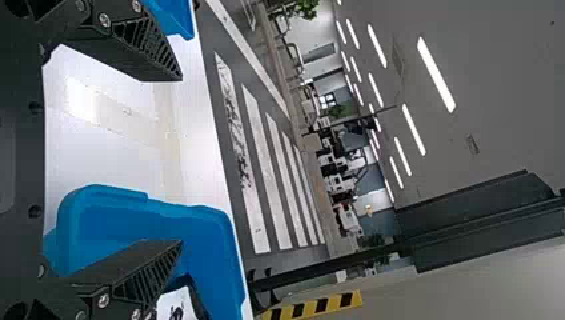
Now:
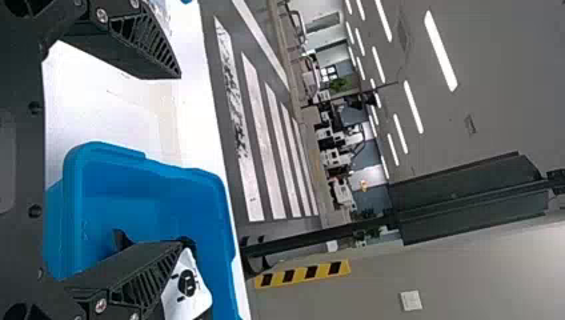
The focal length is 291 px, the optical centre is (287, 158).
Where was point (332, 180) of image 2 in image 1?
[337, 206]
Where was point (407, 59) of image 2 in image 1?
[403, 83]
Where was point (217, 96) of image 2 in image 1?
[219, 128]
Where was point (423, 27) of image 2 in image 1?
[416, 51]
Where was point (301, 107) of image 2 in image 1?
[302, 134]
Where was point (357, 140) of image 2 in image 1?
[360, 165]
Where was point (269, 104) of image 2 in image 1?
[271, 133]
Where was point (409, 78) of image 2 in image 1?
[407, 101]
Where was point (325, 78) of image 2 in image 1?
[324, 105]
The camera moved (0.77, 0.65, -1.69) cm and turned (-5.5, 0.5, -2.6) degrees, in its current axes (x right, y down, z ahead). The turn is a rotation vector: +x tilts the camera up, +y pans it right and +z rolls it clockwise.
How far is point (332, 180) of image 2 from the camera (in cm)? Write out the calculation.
In image 1: (337, 206)
Lens distortion: small
Corrected for the turn = (337, 206) rotated by (5.5, -0.5, 2.6) degrees = (332, 180)
Parallax in x = 332 - 332 = 0 px, too small to triangulate
Depth by eye: about 953.6 cm
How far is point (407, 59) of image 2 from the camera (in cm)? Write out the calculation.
In image 1: (403, 83)
Lens distortion: small
Corrected for the turn = (403, 83) rotated by (5.5, -0.5, 2.6) degrees = (407, 58)
Parallax in y = 58 - 59 = -1 px, too small to triangulate
Depth by eye: about 578.4 cm
